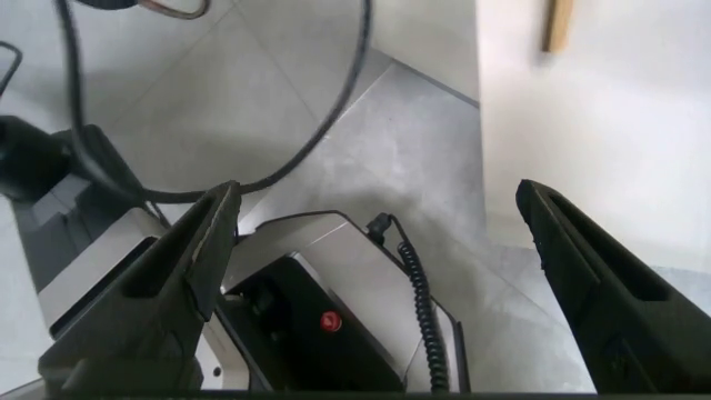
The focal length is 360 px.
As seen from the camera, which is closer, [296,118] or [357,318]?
[357,318]

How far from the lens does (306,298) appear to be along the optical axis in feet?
2.002

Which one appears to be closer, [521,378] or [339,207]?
[521,378]

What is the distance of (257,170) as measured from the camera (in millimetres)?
882

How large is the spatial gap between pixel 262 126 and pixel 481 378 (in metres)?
0.671

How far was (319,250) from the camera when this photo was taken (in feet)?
2.111

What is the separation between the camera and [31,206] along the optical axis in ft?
1.593

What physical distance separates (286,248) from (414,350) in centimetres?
28.3

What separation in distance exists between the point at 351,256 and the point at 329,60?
0.454m

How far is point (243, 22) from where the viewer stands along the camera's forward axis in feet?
2.108

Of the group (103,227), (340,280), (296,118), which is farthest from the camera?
(296,118)

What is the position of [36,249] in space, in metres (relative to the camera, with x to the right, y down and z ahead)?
(-0.403, 0.064, 0.452)

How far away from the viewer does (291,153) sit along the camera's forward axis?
915 millimetres

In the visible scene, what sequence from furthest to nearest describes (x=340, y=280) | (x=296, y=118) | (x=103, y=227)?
(x=296, y=118) → (x=340, y=280) → (x=103, y=227)

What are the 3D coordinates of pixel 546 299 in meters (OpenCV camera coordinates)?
(0.349, 0.182, 0.649)

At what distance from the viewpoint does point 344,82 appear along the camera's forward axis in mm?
875

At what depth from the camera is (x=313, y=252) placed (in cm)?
64.4

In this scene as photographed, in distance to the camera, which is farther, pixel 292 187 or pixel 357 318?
pixel 292 187

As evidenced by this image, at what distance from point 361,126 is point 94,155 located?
57.9 centimetres

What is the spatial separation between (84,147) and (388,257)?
1.566 ft

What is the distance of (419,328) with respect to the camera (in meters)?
0.561

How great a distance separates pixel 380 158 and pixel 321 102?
0.196 m

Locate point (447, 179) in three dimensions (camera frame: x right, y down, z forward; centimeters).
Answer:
(20.4, -4.3, 78.7)
